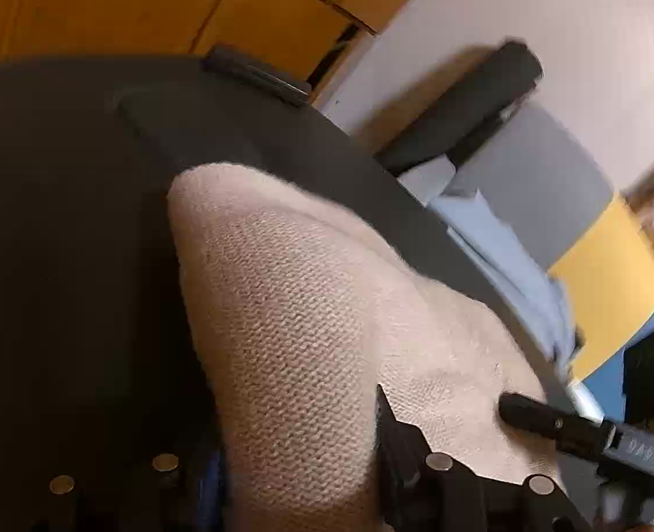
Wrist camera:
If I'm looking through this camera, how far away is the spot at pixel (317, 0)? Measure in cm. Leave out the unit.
71.4

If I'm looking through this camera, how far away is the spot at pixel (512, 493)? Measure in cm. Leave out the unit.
6.4

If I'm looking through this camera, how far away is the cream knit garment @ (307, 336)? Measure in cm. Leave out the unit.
9.4

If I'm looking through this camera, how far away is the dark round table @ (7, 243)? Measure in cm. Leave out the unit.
12.5

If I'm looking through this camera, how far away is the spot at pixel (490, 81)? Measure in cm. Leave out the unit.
91.7

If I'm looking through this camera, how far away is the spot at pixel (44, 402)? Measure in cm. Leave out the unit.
9.9

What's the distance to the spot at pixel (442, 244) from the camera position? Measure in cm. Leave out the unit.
45.9

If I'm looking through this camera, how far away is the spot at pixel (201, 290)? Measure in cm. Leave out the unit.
10.9

